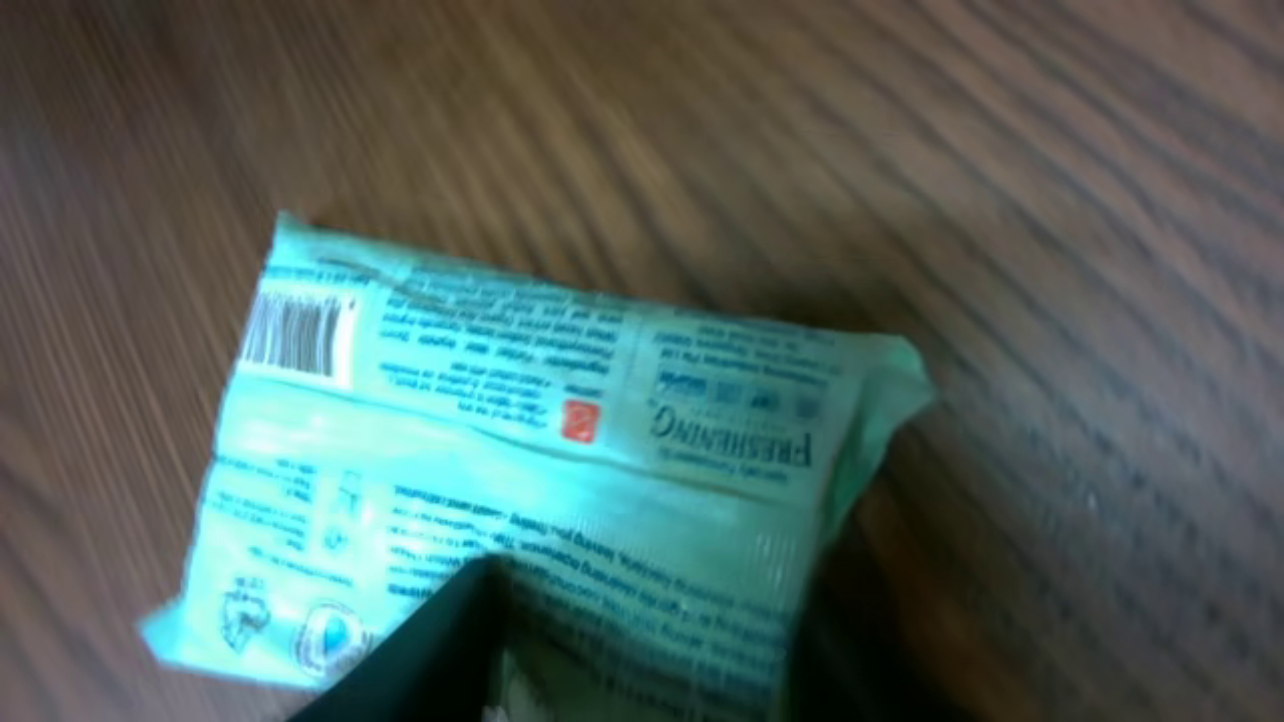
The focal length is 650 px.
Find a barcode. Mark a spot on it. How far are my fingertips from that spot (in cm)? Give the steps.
Where the fingertips would meet: pixel (634, 597), depth ~ 9.5 cm
Barcode: pixel (291, 333), depth ~ 10.5 cm
Ahead = object depth - fingertip depth = 10.5 - 9.5 = 1.0 cm
Right of the fingertips ~ -5.6 cm
Down from the fingertips ~ -3.9 cm
Distance = sqrt(ahead**2 + right**2 + down**2) = sqrt(1.0**2 + (-5.6)**2 + (-3.9)**2) = 6.9 cm
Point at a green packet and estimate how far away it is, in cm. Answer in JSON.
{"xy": [616, 440], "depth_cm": 8.5}
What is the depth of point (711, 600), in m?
0.079
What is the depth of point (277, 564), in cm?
10.1
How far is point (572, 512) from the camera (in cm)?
8.6
